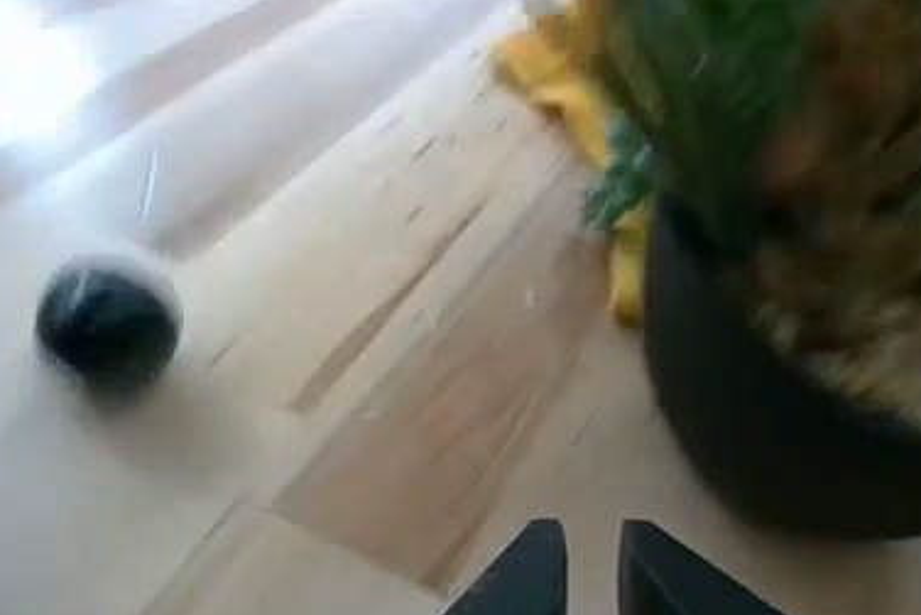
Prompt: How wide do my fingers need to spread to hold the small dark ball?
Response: It measures about 28 mm.

